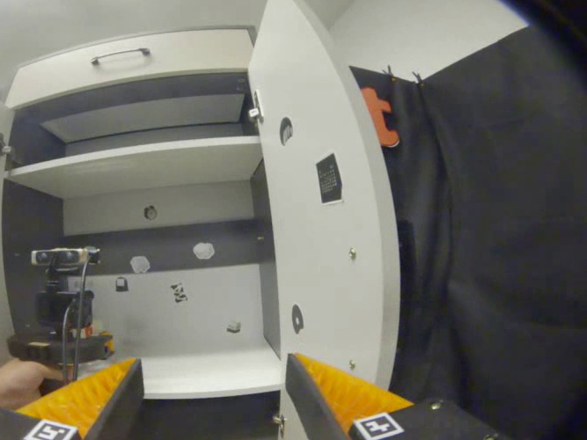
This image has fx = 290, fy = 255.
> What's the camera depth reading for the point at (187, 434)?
About 449 mm
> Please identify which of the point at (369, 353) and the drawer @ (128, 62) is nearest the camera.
The point at (369, 353)
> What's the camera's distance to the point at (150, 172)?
About 498 mm
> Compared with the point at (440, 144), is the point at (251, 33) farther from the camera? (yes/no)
No
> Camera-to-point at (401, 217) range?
About 950 mm
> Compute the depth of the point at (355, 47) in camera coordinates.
About 1243 mm
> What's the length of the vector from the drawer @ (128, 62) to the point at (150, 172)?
About 262 mm
